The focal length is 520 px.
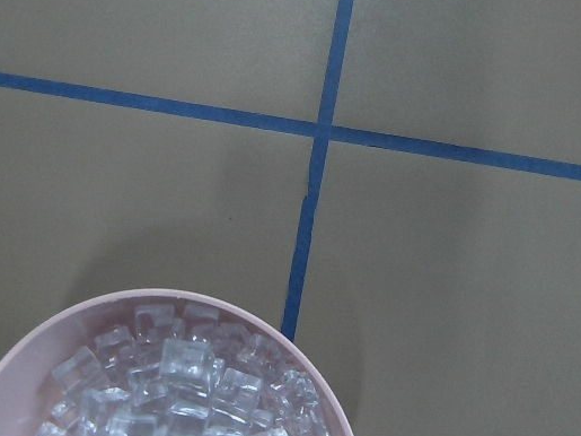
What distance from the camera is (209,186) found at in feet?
1.16

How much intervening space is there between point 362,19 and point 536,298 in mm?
217

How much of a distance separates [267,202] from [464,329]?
15.1cm

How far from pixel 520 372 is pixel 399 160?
0.508ft

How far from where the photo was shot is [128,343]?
304mm

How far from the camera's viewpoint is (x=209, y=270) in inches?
13.75

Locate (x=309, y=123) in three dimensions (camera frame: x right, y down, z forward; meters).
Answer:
(0.013, -0.064, 0.353)

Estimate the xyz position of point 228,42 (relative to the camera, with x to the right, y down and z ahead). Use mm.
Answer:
(-43, -122, 357)

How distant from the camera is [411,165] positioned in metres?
0.35

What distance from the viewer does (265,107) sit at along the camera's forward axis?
354 millimetres

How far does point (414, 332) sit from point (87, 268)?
0.22m

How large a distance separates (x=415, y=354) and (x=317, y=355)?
2.48 inches

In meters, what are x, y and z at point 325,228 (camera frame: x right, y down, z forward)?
(0.023, 0.007, 0.349)

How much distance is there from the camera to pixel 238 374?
11.64 inches

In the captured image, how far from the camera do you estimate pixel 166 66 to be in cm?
35.7

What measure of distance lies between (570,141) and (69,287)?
0.35 m

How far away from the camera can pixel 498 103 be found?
35.1 cm

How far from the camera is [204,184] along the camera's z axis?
0.35 meters
